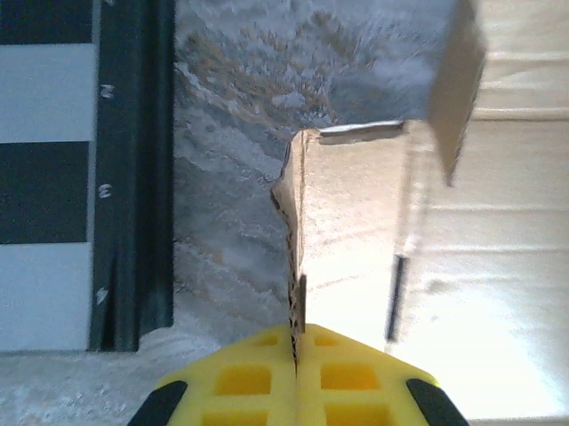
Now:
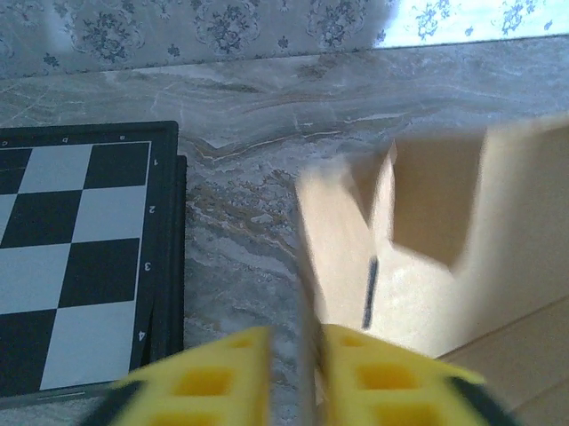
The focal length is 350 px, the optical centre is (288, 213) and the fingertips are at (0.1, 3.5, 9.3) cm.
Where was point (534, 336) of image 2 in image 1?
out of view
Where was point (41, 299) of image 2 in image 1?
out of view
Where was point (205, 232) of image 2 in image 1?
[204, 118]
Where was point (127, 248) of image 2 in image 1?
[72, 156]
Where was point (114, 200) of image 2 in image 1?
[46, 70]
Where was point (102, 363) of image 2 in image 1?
[51, 326]
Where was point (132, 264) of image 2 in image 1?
[80, 183]
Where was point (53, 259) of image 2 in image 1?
out of view
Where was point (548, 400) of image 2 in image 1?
out of view
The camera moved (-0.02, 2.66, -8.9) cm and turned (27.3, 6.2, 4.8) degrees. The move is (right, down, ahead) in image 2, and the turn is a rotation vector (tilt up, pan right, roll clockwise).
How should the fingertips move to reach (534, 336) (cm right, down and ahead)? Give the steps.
In image 1: out of view, so can't triangulate
Estimated depth: about 22.1 cm
Right of the camera: about 15.8 cm
Down from the camera: about 7.9 cm
From the fingertips = (right, down, depth) - fingertips = (15.8, 7.9, 22.1) - (0.1, 3.5, 9.3) = (15.7, 4.4, 12.8) cm
Is that point where the fingertips would close? no
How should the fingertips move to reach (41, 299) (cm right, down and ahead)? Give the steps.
In image 1: out of view, so can't triangulate
Estimated depth: about 18.7 cm
Right of the camera: about -13.4 cm
Down from the camera: about 4.7 cm
From the fingertips = (right, down, depth) - fingertips = (-13.4, 4.7, 18.7) - (0.1, 3.5, 9.3) = (-13.5, 1.2, 9.4) cm
Is that point where the fingertips would close? no
